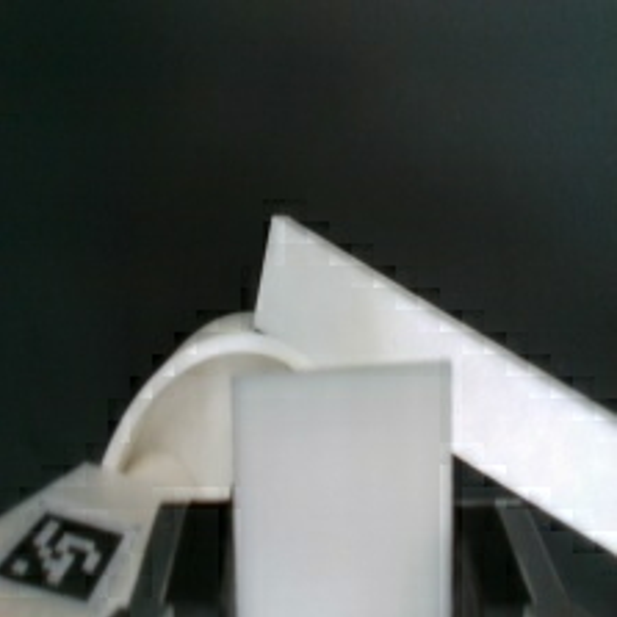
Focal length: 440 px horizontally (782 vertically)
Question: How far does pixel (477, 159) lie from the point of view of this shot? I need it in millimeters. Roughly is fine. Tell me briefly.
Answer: Somewhere near 153 mm.

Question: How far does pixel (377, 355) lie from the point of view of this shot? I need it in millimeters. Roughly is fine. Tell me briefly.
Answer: Somewhere near 131 mm.

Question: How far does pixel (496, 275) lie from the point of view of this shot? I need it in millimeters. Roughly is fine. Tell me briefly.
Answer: Somewhere near 155 mm.

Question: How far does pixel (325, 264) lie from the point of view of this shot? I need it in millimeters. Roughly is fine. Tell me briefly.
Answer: Somewhere near 132 mm.

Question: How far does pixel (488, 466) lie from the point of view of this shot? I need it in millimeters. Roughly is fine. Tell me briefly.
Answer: Somewhere near 129 mm.

